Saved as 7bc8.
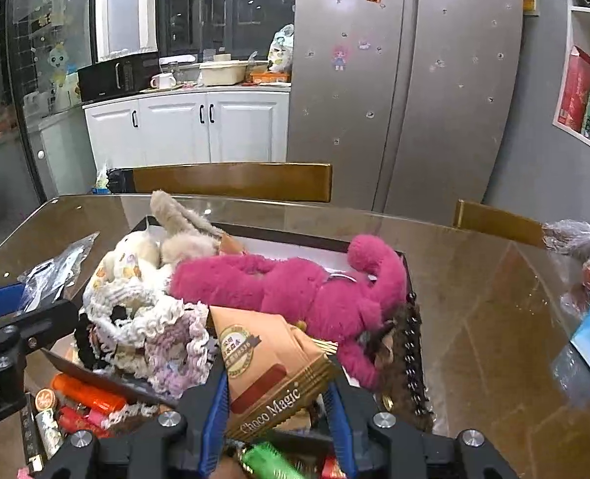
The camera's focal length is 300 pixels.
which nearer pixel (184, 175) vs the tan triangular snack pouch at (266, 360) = the tan triangular snack pouch at (266, 360)
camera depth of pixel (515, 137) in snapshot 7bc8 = 98.0 cm
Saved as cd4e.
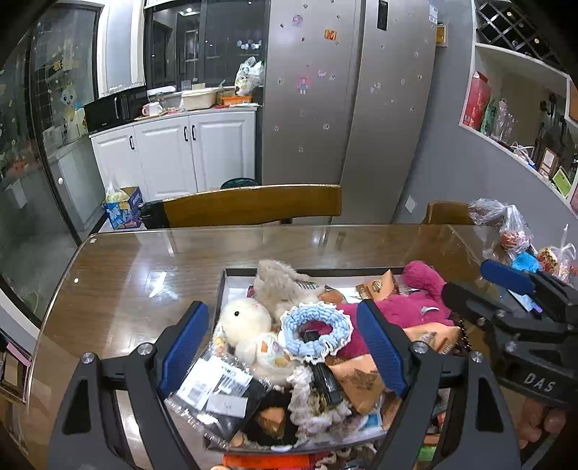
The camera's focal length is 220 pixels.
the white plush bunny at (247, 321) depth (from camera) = 19.6 cm
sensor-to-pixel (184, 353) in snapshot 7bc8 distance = 20.3 cm
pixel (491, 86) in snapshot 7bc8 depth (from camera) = 90.4 cm
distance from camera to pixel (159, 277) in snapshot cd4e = 30.2 cm
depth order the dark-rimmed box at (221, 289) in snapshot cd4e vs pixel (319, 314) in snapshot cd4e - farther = the dark-rimmed box at (221, 289) in snapshot cd4e
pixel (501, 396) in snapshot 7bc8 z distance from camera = 21.6 cm
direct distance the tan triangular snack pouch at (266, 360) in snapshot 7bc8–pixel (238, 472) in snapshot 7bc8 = 11.4 cm
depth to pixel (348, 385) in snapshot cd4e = 15.0 cm
